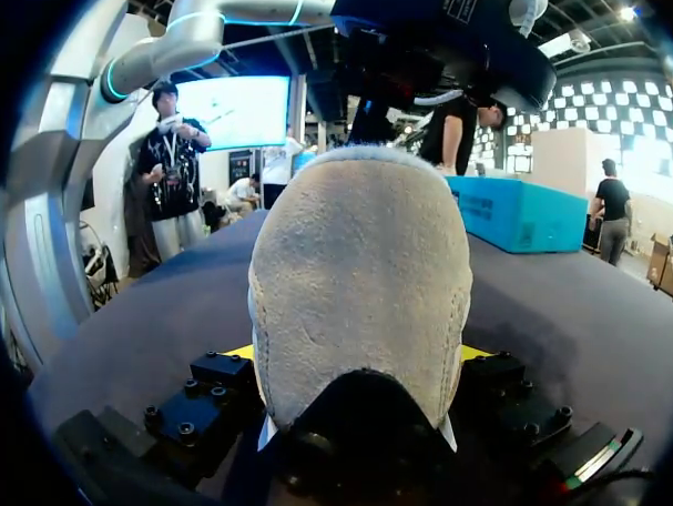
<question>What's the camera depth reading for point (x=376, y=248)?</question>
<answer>0.06 meters.</answer>
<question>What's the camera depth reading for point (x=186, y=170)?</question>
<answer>1.18 meters.</answer>
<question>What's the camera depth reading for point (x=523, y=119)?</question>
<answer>3.96 meters.</answer>
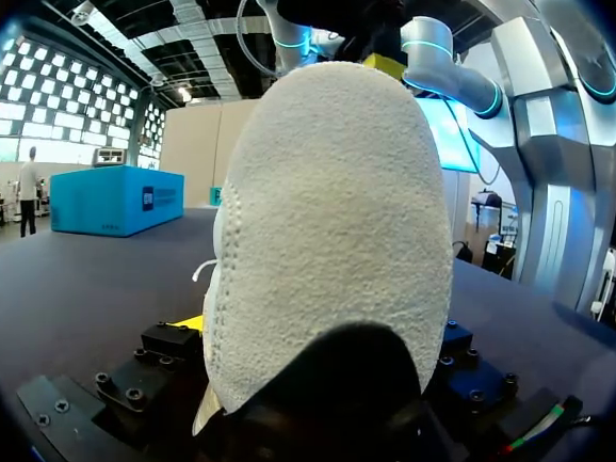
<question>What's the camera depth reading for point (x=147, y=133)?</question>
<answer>4.57 meters.</answer>
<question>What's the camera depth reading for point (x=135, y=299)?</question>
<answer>0.15 meters.</answer>
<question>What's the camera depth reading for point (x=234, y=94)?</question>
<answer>4.93 meters.</answer>
